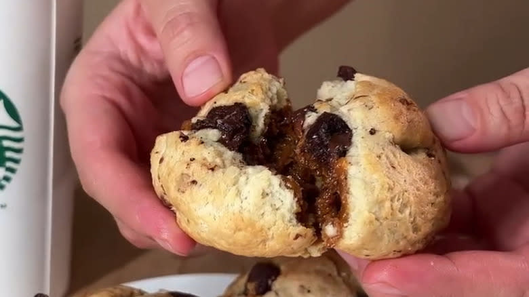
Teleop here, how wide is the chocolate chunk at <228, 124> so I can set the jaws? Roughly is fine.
roughly 0.02 meters
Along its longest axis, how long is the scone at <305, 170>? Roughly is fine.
roughly 0.10 meters
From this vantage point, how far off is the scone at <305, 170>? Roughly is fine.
roughly 0.37 meters
